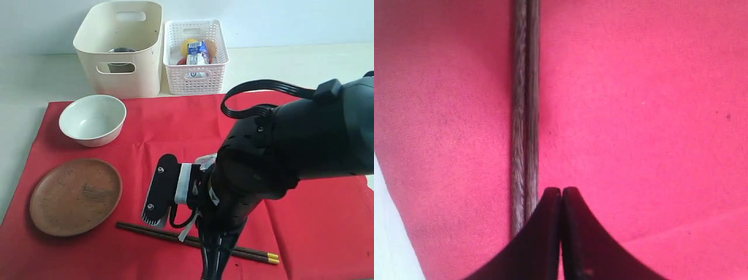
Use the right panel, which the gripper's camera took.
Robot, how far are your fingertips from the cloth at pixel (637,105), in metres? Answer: About 0.073 metres.
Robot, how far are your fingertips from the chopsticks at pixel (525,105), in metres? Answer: About 0.056 metres.
